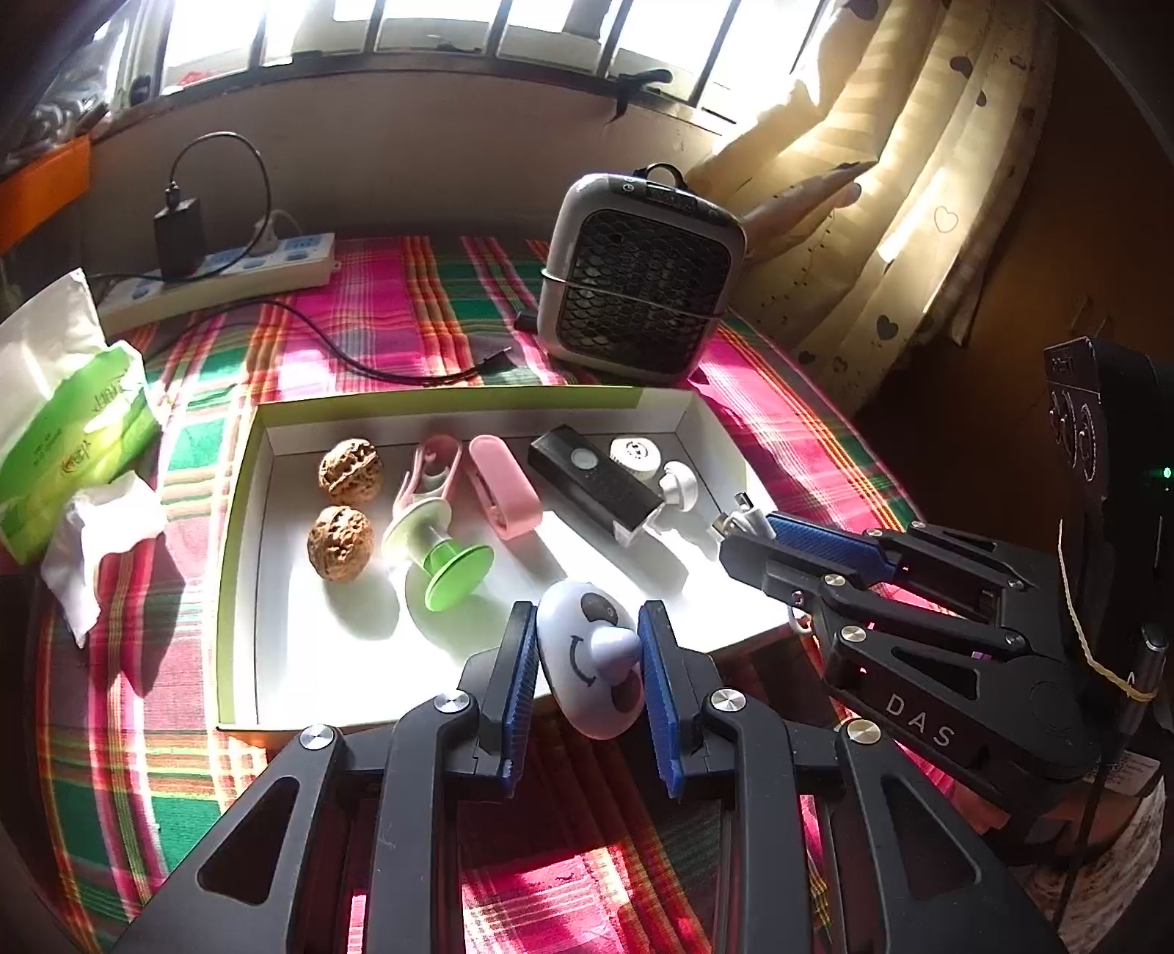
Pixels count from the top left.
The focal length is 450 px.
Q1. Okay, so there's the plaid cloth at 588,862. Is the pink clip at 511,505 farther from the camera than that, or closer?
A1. farther

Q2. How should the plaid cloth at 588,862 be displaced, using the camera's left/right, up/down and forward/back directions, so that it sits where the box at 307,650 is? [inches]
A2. left by 4.2 in / up by 2.8 in / forward by 0.7 in

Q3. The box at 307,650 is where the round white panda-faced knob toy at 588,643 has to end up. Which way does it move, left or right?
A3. left

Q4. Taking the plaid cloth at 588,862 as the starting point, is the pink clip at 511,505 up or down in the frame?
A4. up

